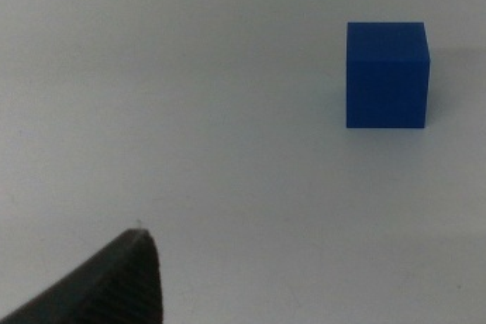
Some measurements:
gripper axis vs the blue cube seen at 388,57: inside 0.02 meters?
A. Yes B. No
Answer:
B. No
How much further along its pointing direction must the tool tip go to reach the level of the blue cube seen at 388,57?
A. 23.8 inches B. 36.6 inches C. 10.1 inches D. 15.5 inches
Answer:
C. 10.1 inches
